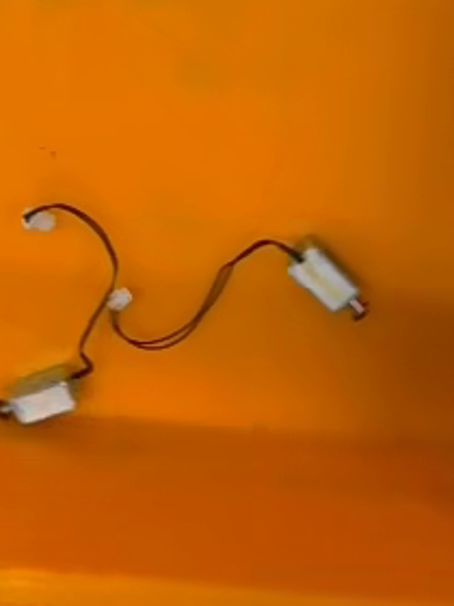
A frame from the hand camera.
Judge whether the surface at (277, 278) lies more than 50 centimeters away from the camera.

no

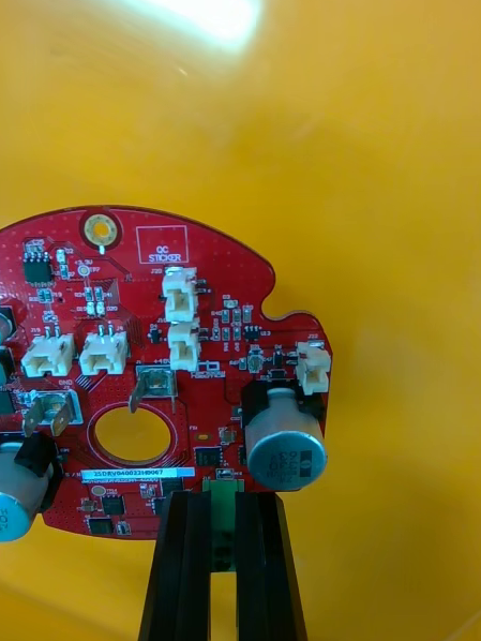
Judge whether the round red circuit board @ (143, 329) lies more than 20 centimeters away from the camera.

no

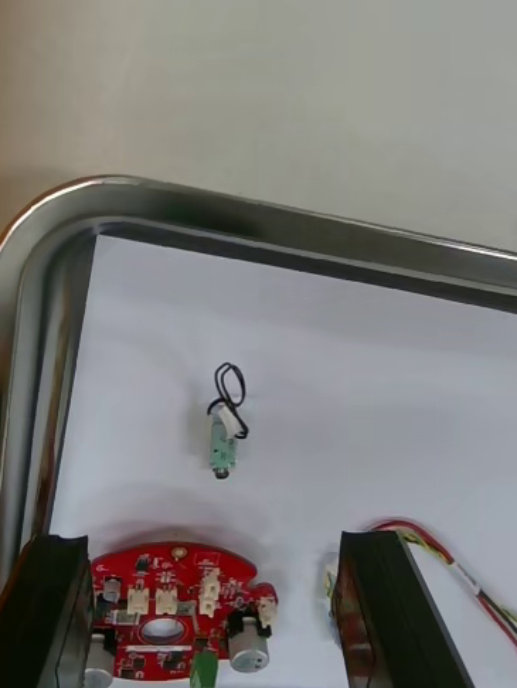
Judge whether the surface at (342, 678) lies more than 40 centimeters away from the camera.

no

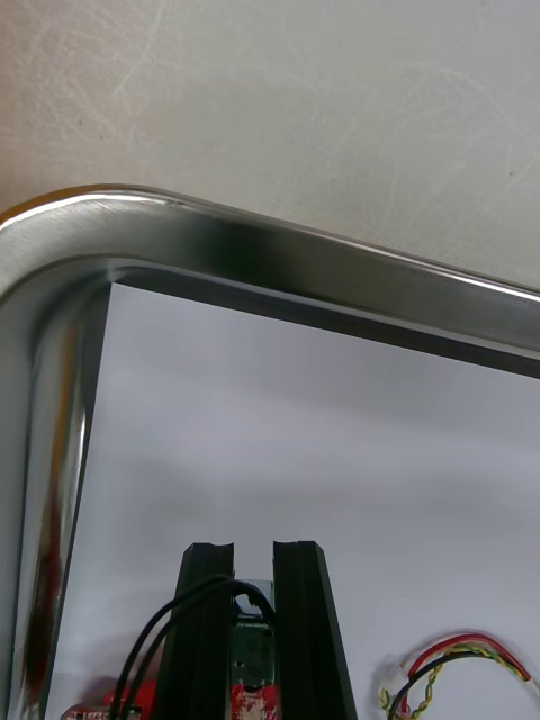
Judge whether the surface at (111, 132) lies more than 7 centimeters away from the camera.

yes

